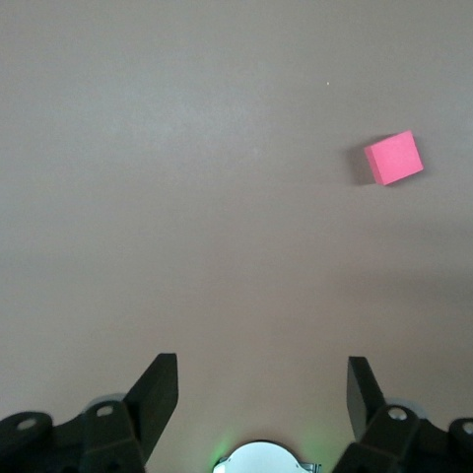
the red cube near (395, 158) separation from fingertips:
0.447 m.
